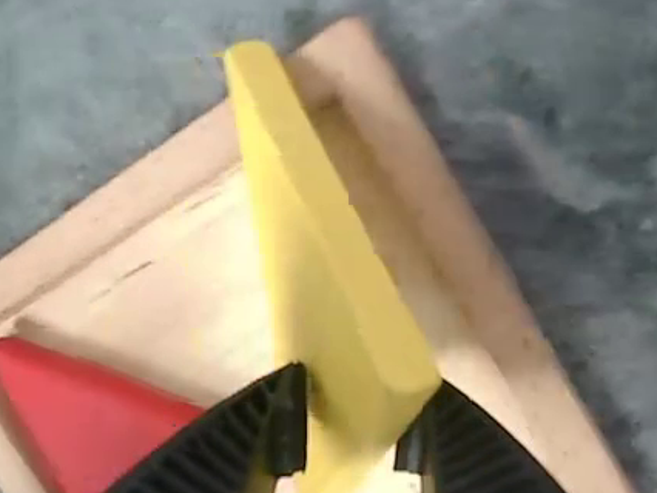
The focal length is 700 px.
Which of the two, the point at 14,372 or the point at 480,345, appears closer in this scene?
the point at 480,345

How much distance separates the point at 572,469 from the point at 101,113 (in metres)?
0.119

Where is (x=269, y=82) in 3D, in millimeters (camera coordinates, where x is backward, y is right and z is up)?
(-114, -10, 26)

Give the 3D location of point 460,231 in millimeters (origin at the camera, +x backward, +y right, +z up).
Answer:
(-127, 24, 3)

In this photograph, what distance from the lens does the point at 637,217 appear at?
0.128m

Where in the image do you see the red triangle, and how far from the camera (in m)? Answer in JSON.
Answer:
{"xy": [88, 416], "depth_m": 0.155}

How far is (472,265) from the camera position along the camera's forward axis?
0.127 meters

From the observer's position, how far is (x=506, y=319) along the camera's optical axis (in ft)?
0.418

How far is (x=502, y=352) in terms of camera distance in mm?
129

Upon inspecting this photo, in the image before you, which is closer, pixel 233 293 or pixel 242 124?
pixel 242 124

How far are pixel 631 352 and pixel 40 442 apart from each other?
0.425 ft

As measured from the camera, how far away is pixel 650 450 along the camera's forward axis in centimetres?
13.5

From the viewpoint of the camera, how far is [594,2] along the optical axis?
12.3 centimetres

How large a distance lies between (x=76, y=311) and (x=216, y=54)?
0.212 feet

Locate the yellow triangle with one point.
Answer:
[318,265]

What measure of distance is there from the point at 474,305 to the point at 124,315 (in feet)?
0.250

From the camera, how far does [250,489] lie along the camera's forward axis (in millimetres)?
96

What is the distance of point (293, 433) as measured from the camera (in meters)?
0.110

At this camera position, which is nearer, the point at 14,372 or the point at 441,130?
the point at 441,130
